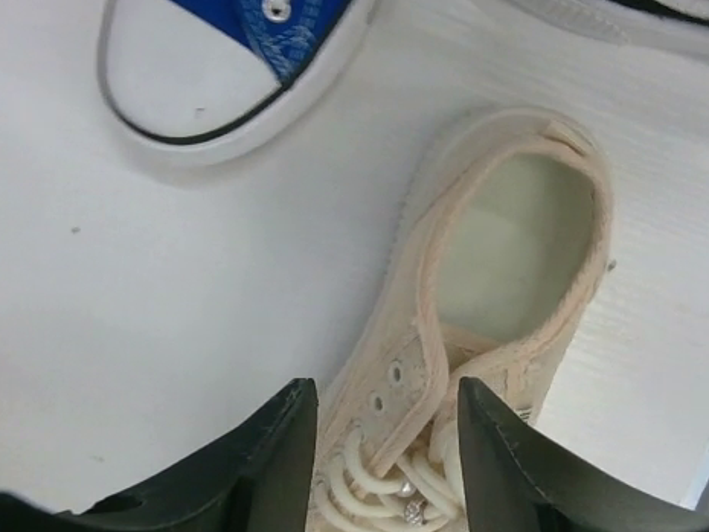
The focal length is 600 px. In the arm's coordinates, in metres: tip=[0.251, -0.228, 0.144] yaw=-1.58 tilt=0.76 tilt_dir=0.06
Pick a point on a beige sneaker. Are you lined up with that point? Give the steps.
Beige sneaker: pixel (497, 267)
Going straight down, the gripper lands at: (397, 358)
Offset right in the image ≈ 0.039 m
Offset up in the image ≈ 0.029 m
Image right, in the arm's axes = (cos(yaw), sin(yaw)) = (cos(-1.58), sin(-1.58)) = (-0.009, -1.000)
Image up, in the arm's axes = (-sin(yaw), cos(yaw)) = (1.000, -0.009)
Move = offset right × image right + offset up × image up = 0.039 × (-0.009, -1.000) + 0.029 × (1.000, -0.009) = (0.029, -0.039) m
Goal = tip + move = (0.251, -0.228) + (0.029, -0.039) = (0.280, -0.267) m
Length of the move = √(0.029² + (-0.039)²) = 0.049 m
Lined up (within 0.02 m)? 0.049 ≥ 0.02, so no
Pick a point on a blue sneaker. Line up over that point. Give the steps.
Blue sneaker: pixel (223, 43)
Going straight down, the gripper lands at: (397, 358)
Offset right in the image ≈ -0.065 m
Offset up in the image ≈ 0.113 m
Image right, in the arm's axes = (cos(yaw), sin(yaw)) = (cos(-1.58), sin(-1.58)) = (-0.009, -1.000)
Image up, in the arm's axes = (-sin(yaw), cos(yaw)) = (1.000, -0.009)
Move = offset right × image right + offset up × image up = -0.065 × (-0.009, -1.000) + 0.113 × (1.000, -0.009) = (0.114, 0.064) m
Goal = tip + move = (0.251, -0.228) + (0.114, 0.064) = (0.365, -0.164) m
Length of the move = √(0.114² + 0.064²) = 0.131 m
Already lined up (within 0.02 m)? 0.131 ≥ 0.02, so no
